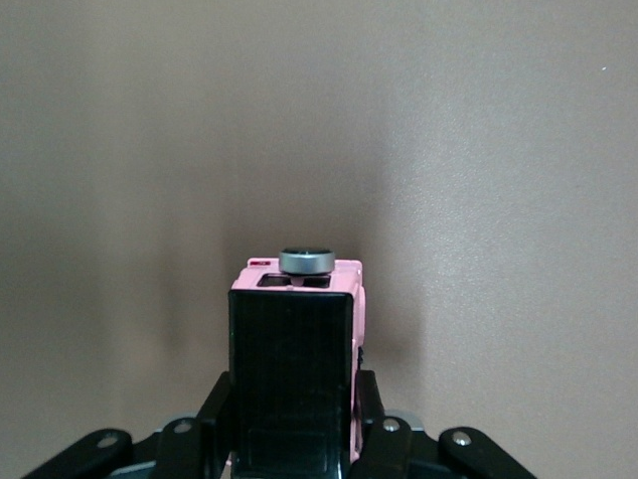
**I'd like to know which is nearer the camera: the spot at column 382, row 369 or the jeep at pixel column 297, row 350.**
jeep at pixel column 297, row 350

**In this photo, does the small grey round disc at pixel column 307, row 261 lie less than 0.26 m from the point the shot was taken from? (Y/N)**
Y

**Is the spot at column 528, row 73 at less than 0.07 m from the camera? (Y/N)**
N

**The spot at column 336, row 131 is less than 0.3 m from camera, true? (Y/N)**
Y

**Tell me how far into the scene the spot at column 326, row 218 sits, measured from the camera. Use meters. Digits only.**
0.178

**Check whether the distance from the camera to the spot at column 304, row 329 is below 0.06 m. (Y/N)**
N

**Checking: how far is the spot at column 507, row 464 from my camera right now (meters)? Digits only.**
0.095

